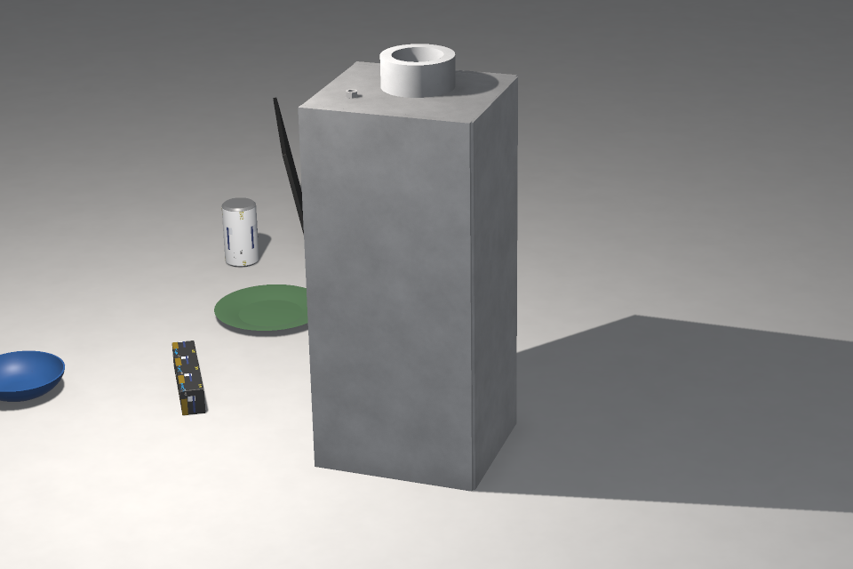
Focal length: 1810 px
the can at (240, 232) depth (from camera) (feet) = 11.4
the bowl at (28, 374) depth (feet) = 10.1
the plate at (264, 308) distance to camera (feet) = 10.9
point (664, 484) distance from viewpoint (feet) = 8.9
